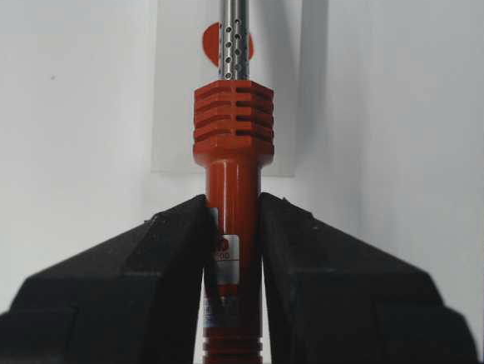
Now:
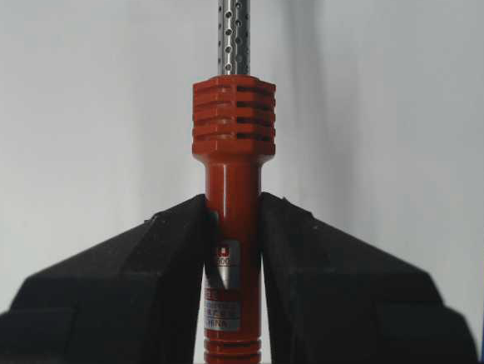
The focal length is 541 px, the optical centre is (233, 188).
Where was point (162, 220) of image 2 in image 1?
on the gripper
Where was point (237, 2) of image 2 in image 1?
moved
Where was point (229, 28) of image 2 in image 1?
moved
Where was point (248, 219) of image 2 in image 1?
moved
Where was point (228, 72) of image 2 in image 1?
moved
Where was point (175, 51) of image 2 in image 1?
hidden
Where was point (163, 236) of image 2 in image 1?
on the gripper
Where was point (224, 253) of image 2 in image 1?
moved
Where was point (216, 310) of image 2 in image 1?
moved
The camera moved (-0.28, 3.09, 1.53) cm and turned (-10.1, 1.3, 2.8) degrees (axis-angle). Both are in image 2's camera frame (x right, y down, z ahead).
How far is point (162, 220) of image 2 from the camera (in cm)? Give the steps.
Same point in image 1: it moves with the camera, so can't triangulate
Depth by eye ≈ 12.1 cm
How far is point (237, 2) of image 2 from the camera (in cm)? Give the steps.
Same point in image 1: it moved, so can't triangulate
Depth by eye ≈ 15.7 cm
